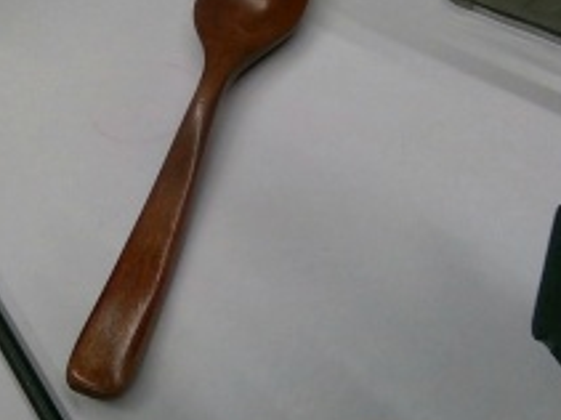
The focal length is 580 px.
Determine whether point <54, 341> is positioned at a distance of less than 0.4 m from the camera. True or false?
True.
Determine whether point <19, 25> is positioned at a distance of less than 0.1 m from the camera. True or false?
False.
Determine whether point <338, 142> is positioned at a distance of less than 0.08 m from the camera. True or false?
False.
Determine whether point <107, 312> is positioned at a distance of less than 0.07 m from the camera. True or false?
False.
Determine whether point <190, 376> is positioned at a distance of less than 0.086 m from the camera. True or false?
False.
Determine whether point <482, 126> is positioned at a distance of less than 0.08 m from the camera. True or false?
False.
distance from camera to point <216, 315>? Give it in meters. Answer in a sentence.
It's 0.147 m away.
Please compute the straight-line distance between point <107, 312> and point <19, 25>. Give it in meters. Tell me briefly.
Somewhere around 0.145 m.
